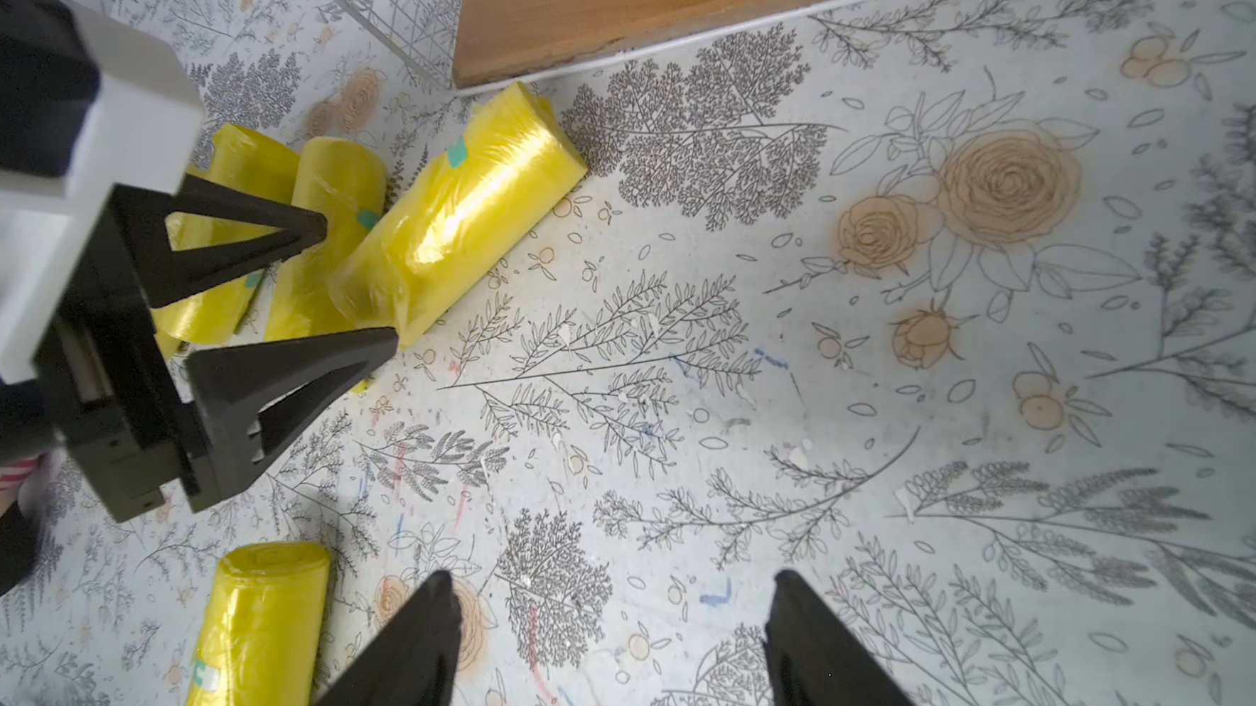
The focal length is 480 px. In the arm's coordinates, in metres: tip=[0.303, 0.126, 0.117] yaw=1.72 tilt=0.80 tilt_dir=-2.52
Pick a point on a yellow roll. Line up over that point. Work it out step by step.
Yellow roll: pixel (488, 189)
Spot straight below the gripper: (727, 522)
Error right in the image ~ -0.088 m
Error up in the image ~ 0.128 m
Image right, in the arm's axes = (cos(yaw), sin(yaw)) = (cos(1.72), sin(1.72)) = (-0.149, 0.989)
Image up, in the arm's axes = (-sin(yaw), cos(yaw)) = (-0.989, -0.149)
Move = error right * image right + error up * image up = -0.088 * (-0.149, 0.989) + 0.128 * (-0.989, -0.149) = (-0.113, -0.106) m
Target = tip + move = (0.303, 0.126) + (-0.113, -0.106) = (0.190, 0.020) m
Length of the move = sqrt((-0.113)**2 + (-0.106)**2) = 0.155 m
Lined up before the move (within 0.02 m)? 0.155 >= 0.02, so no
